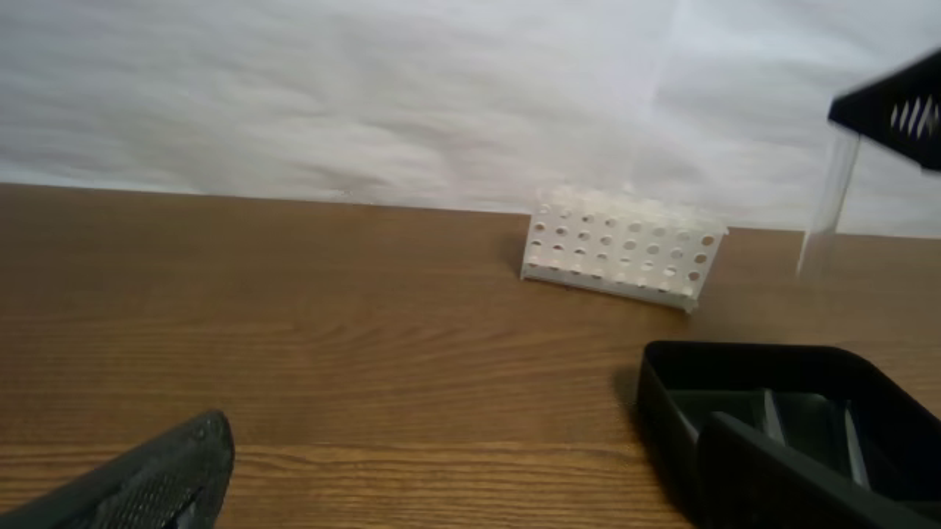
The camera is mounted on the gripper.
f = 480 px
Which way should the rack at column 624, row 252 be pushed to move it toward the middle of the photo, right or left?

left

If the camera turned toward the tray at column 780, row 419 and badly overshot, from which edge of the view would the tray at column 780, row 419 leave, right or left?

left

